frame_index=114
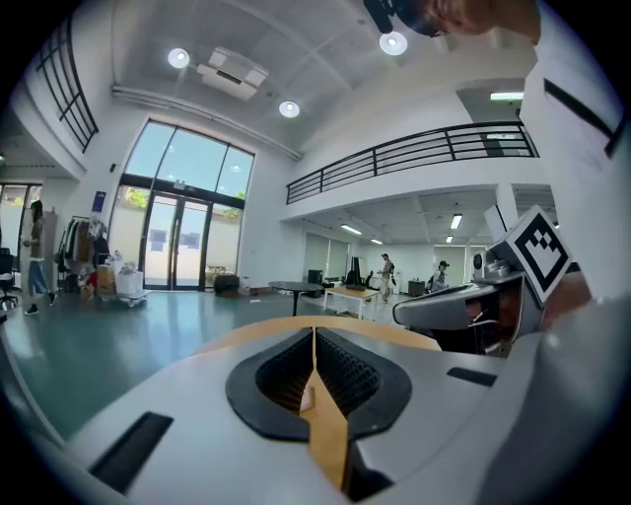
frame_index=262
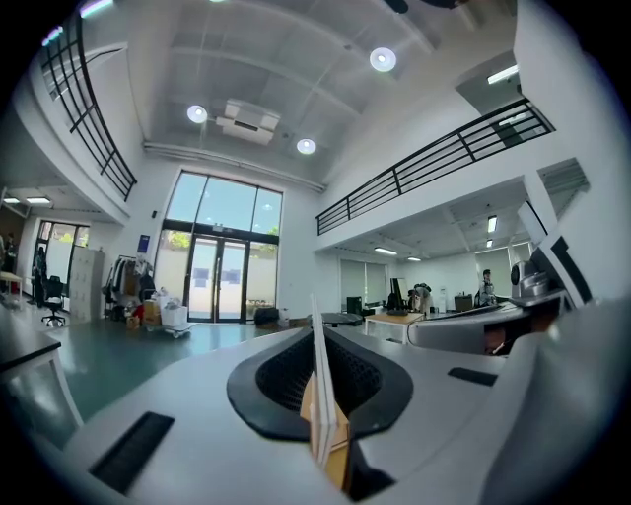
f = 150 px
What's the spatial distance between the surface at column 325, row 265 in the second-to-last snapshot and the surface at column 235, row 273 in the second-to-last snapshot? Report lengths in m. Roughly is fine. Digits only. 3.6
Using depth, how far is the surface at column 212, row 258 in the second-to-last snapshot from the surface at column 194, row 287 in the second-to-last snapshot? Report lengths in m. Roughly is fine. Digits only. 0.9
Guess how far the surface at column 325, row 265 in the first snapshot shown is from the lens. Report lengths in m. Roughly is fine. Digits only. 6.2
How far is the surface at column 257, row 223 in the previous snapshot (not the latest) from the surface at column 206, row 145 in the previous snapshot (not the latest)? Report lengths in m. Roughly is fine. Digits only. 2.7
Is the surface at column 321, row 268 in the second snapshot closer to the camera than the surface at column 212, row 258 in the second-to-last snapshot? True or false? false
